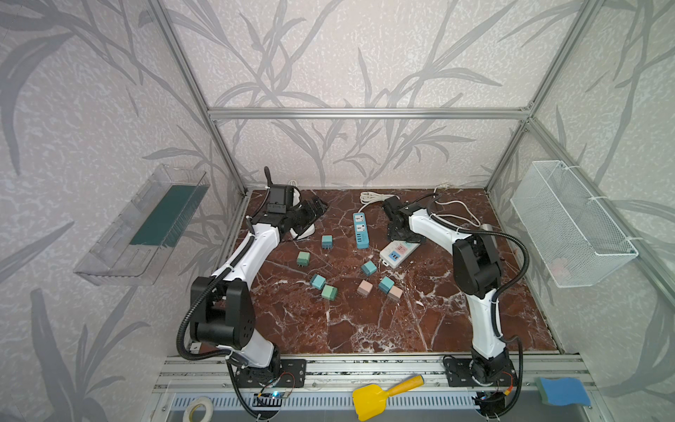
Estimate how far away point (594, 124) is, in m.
0.741
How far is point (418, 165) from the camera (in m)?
1.197
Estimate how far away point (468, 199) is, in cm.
120.9
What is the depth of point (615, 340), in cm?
68.3
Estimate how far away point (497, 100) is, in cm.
96.2
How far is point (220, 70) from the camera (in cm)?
86.8
